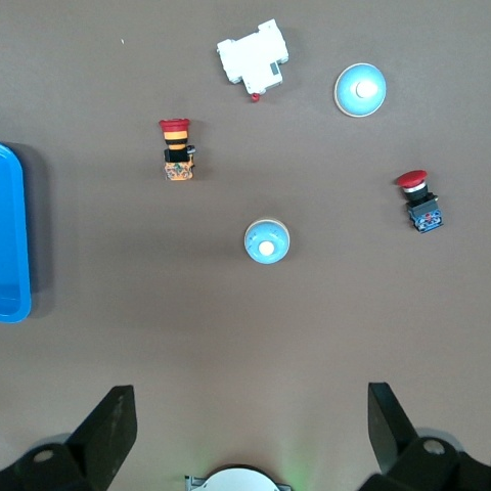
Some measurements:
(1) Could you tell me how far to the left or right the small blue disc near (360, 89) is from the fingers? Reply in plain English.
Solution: 111mm right or so.
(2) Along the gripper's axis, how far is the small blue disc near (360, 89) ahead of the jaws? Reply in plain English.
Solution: Looks like 322mm.
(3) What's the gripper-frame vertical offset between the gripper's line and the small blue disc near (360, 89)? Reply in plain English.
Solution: Approximately 208mm up.
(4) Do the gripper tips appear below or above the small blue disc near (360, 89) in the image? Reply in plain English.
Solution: In the image, the gripper tips are below the small blue disc near (360, 89).
